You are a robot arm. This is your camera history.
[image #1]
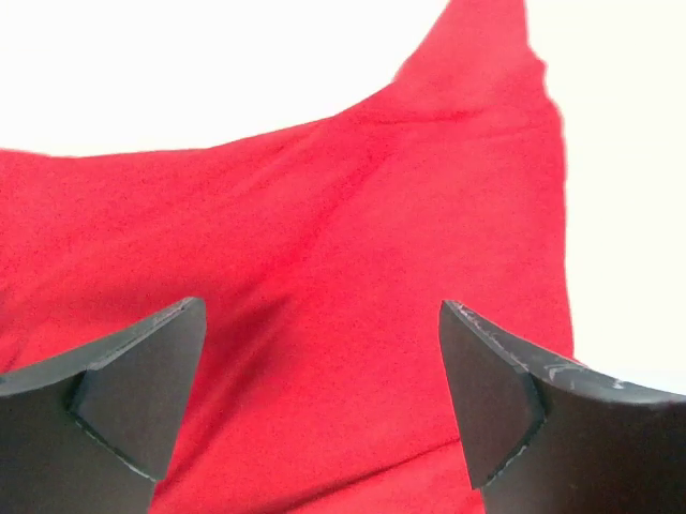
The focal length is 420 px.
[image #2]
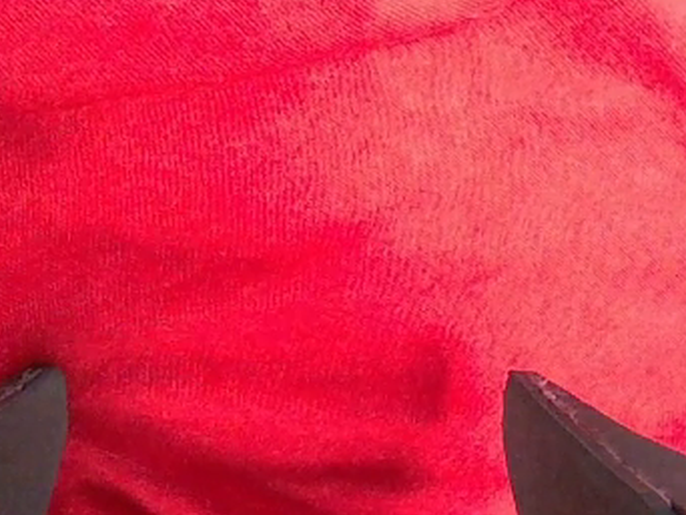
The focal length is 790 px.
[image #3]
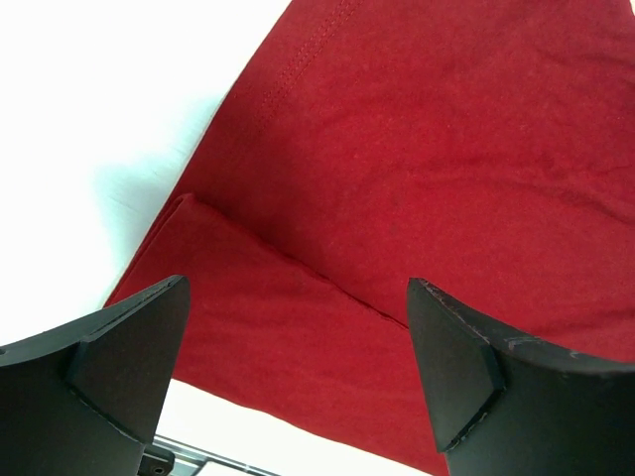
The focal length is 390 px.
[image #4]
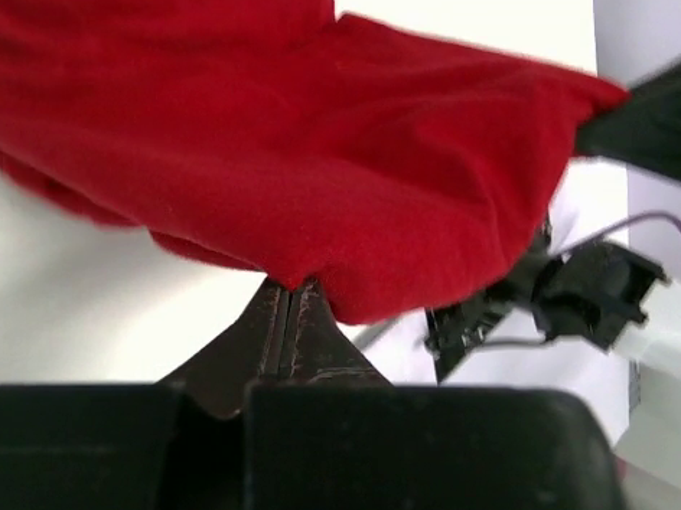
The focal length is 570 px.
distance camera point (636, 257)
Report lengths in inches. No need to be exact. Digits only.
19
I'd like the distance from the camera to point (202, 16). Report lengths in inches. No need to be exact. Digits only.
12
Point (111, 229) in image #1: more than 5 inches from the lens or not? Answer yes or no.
yes
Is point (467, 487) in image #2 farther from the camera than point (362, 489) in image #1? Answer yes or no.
no
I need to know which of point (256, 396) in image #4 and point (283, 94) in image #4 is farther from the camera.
point (283, 94) in image #4
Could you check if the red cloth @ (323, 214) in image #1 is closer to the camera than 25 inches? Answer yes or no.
yes
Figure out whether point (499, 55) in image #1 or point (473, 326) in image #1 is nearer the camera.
point (473, 326) in image #1
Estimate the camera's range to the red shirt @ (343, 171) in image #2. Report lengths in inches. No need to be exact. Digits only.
6
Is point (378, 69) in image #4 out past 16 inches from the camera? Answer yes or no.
no
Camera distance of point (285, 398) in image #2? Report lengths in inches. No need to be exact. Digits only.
6
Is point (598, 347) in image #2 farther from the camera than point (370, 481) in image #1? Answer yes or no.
no
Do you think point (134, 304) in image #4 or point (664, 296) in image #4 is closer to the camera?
point (134, 304) in image #4
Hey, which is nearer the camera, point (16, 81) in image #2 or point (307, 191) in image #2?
point (16, 81) in image #2
